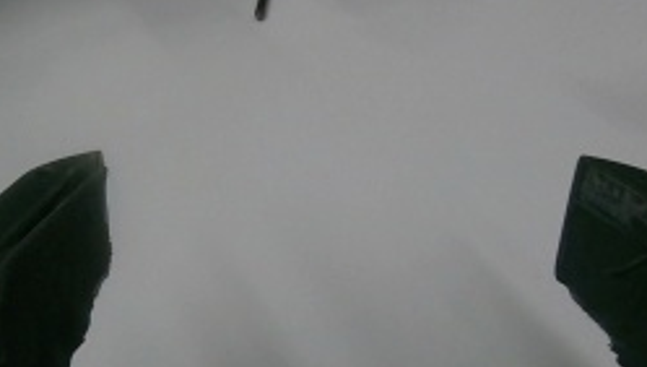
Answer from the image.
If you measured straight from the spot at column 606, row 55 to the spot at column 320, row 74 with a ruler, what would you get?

14.2 centimeters

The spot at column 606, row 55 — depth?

29.0 centimeters

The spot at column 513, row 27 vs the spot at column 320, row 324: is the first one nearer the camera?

nope

